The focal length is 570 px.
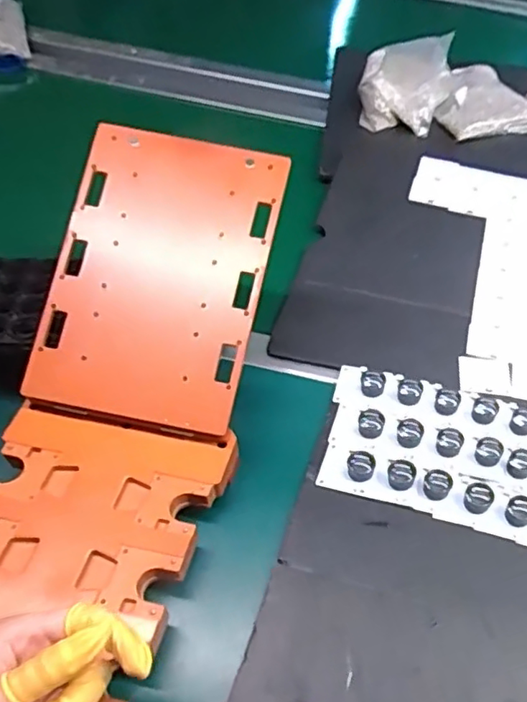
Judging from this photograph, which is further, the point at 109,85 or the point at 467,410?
the point at 109,85

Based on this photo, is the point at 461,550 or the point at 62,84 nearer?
the point at 461,550

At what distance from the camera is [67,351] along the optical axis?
1.560 ft

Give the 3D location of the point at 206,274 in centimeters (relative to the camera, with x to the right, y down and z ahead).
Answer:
(-4.1, -5.4, 48.1)

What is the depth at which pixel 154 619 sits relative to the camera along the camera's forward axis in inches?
13.95

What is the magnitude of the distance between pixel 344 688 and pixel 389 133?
0.70 meters

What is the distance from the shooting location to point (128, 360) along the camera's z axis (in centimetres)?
46.7

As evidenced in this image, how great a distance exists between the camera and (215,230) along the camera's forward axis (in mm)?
489

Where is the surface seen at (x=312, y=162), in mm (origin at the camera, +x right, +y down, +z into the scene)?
(70, -231, 796)

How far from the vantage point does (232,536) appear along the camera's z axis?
42.1 centimetres

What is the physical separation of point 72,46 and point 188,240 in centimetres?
65.8

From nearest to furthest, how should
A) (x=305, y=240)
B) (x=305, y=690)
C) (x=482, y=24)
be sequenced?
1. (x=305, y=690)
2. (x=305, y=240)
3. (x=482, y=24)

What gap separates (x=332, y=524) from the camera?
0.42 meters

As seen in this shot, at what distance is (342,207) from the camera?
707mm

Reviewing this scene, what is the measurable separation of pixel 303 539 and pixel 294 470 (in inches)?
2.42

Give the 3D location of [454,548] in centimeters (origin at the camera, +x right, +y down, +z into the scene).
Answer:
(14.6, 15.1, 40.3)

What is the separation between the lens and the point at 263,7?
1.35 meters

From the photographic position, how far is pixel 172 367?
459 mm

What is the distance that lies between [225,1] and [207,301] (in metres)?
1.09

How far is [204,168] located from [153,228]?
0.07 m

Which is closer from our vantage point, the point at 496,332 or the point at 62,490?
the point at 62,490

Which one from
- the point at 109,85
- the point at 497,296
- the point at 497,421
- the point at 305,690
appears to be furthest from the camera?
the point at 109,85

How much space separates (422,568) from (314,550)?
0.08 m
